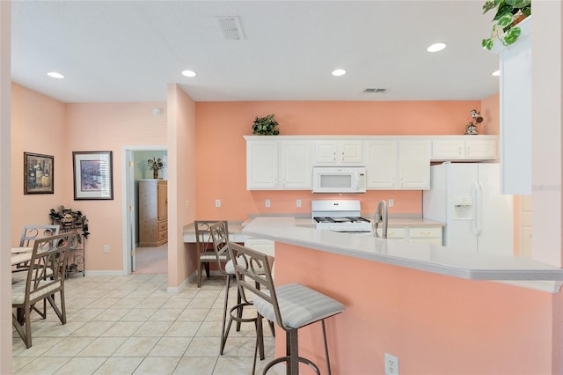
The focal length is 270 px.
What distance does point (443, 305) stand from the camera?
124cm

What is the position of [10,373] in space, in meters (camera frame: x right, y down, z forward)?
(-0.88, 0.60, 0.88)

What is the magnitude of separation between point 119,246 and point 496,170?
18.2 ft

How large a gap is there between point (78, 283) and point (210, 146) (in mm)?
2807

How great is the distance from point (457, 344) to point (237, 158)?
3.63 m

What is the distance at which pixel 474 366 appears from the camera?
1179 mm

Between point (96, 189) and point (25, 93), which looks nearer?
point (25, 93)

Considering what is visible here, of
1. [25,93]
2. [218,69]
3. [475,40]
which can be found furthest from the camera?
[25,93]

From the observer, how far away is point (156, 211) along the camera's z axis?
6.34 metres

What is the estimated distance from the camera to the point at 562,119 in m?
0.92

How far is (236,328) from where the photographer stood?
8.60 feet

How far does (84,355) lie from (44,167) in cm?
297

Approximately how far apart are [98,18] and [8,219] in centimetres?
204

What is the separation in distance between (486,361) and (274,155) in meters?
3.21

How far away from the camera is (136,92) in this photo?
12.8 ft

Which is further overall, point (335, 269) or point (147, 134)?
point (147, 134)

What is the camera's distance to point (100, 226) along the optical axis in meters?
4.36

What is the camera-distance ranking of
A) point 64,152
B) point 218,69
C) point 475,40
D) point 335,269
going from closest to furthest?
point 335,269 < point 475,40 < point 218,69 < point 64,152

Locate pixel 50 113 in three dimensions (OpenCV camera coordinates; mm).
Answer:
(-3456, -1112, 4059)

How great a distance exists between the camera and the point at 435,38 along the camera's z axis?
97.3 inches

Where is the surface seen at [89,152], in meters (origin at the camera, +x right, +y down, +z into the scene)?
(-3.08, -0.56, 4.35)

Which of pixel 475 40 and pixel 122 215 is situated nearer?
pixel 475 40

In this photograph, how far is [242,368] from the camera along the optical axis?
6.78 feet
